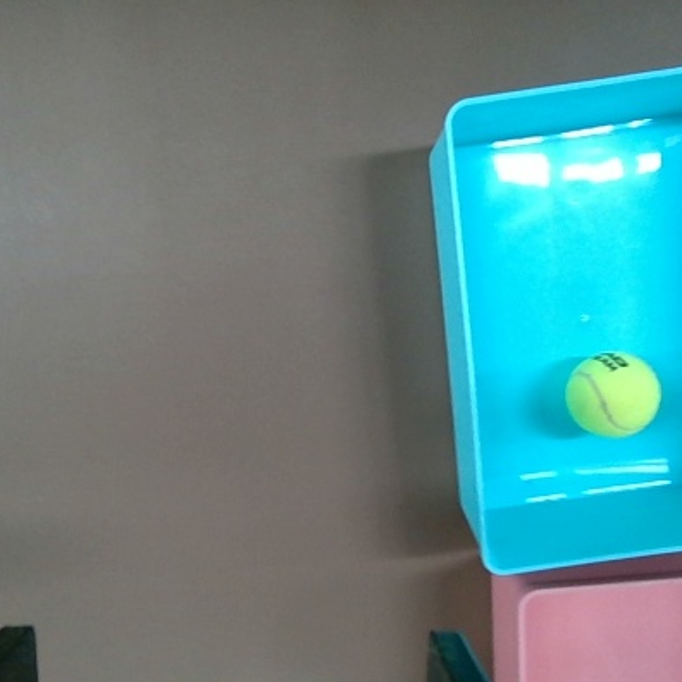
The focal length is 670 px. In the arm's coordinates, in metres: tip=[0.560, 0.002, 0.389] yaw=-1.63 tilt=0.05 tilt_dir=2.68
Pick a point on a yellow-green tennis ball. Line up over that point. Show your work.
Yellow-green tennis ball: at (612, 393)
Going straight down, the gripper lands at: (272, 400)
Offset right in the picture ≈ 0.249 m
Offset up in the picture ≈ 0.011 m
Picture right, in the arm's axes = (cos(yaw), sin(yaw)) = (cos(-1.63), sin(-1.63)) = (-0.059, -0.998)
Picture up, in the arm's axes = (-sin(yaw), cos(yaw)) = (0.998, -0.059)
Move = offset right × picture right + offset up × picture up = 0.249 × (-0.059, -0.998) + 0.011 × (0.998, -0.059) = (-0.004, -0.249) m
Target = tip + move = (0.560, 0.002) + (-0.004, -0.249) = (0.556, -0.247) m
Length of the move = √((-0.004)² + (-0.249)²) = 0.249 m
Lined up to begin with (within 0.02 m)? 0.249 ≥ 0.02, so no
